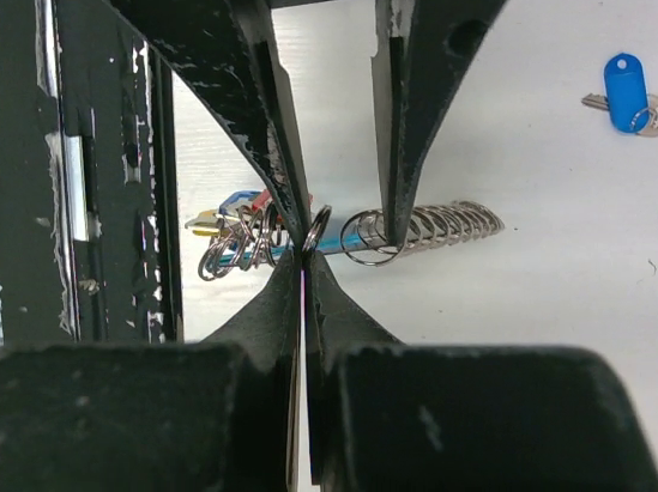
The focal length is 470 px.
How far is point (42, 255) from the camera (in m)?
0.312
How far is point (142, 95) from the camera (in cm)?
30.1
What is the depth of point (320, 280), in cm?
11.4
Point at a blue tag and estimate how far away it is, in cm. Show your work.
Pixel: (623, 72)
Edge pixels: (620, 54), (632, 132)
Size in the image = √((632 - 620)² + (132 - 54)²) = 79 px
Actual size ≈ 4.8 cm
Depth = focal length · actual size / size in the image = 470 · 4.8 / 79 = 28.6 cm
